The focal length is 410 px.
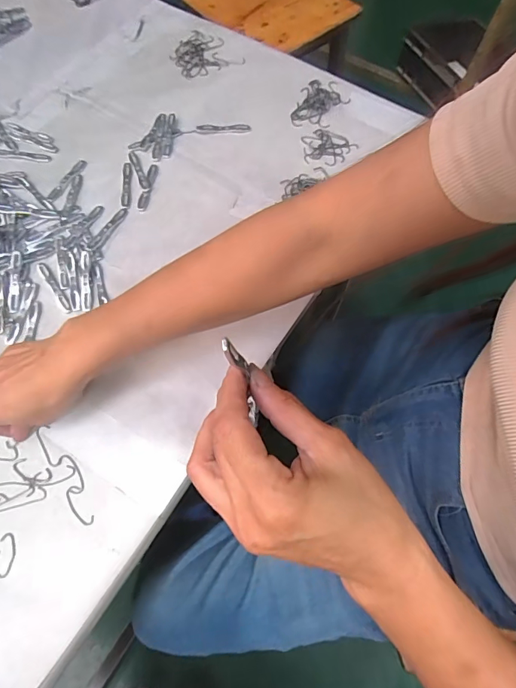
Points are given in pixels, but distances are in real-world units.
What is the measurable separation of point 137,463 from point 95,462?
37mm

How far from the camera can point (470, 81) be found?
953 millimetres

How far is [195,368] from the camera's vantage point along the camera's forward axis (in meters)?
0.41

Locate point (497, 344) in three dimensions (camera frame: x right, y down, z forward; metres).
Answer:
(0.142, 0.001, 0.243)

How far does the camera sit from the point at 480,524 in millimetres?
329

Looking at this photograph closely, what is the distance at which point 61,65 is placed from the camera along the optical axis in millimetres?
560

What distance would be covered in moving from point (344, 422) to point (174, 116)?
17.35 inches

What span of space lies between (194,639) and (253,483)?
1.250 ft

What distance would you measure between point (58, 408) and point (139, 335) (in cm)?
8.9

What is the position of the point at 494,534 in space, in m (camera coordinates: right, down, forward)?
(0.186, 0.150, 0.323)

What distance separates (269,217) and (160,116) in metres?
0.34

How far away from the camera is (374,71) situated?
124.5 centimetres

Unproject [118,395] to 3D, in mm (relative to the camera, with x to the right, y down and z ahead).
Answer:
(-132, 49, 390)

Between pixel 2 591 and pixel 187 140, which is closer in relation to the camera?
pixel 2 591

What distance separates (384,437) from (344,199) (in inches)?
10.19

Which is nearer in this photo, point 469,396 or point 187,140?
point 469,396

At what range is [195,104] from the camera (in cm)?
53.2

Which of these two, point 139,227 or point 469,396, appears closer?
point 469,396

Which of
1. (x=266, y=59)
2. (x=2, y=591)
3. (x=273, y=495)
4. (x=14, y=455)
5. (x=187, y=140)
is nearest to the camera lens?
(x=273, y=495)

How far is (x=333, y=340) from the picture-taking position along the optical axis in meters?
0.58

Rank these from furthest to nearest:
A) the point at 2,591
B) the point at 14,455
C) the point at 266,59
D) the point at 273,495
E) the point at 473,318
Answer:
1. the point at 266,59
2. the point at 473,318
3. the point at 14,455
4. the point at 2,591
5. the point at 273,495

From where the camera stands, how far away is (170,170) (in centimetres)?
50.2

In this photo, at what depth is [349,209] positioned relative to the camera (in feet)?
0.86
